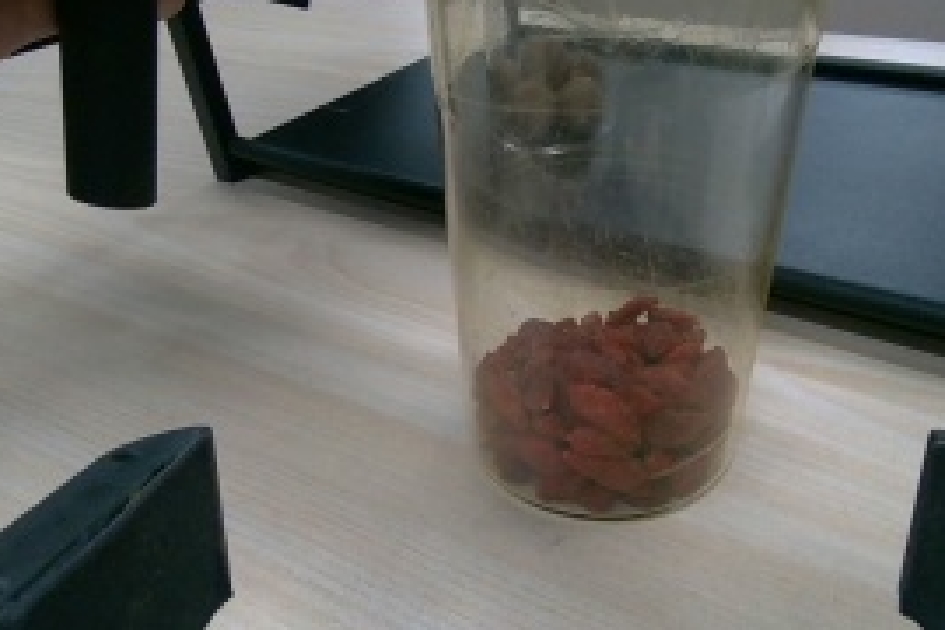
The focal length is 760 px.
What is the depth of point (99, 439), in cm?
19.6
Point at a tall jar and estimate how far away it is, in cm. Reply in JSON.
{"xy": [624, 89], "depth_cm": 11.4}
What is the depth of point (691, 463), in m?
0.160
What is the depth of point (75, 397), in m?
0.211
